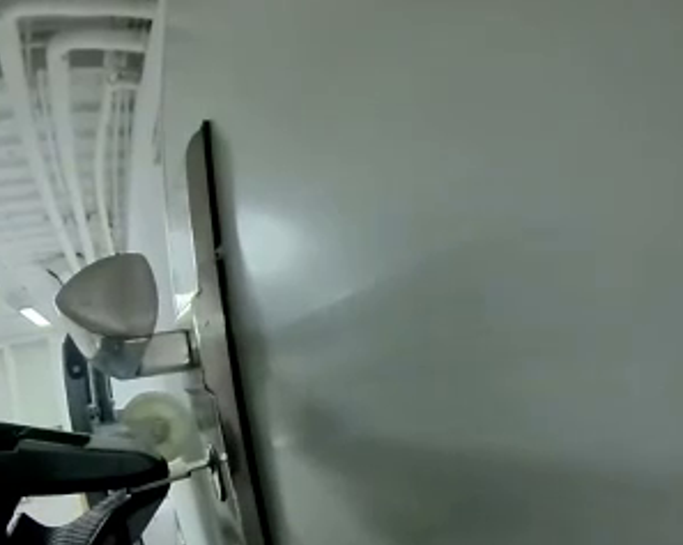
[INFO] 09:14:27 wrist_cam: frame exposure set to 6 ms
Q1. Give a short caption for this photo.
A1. Long dark-edged strip against a smooth surface

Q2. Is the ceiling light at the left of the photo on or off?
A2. The ceiling light is on.

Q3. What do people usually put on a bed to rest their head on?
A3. A pillow

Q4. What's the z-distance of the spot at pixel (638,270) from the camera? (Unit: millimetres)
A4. about 45 mm

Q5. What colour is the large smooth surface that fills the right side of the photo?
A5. The large smooth surface is grey.

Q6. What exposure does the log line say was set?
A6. 6 ms

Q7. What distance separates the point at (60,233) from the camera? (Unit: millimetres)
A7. about 2206 mm

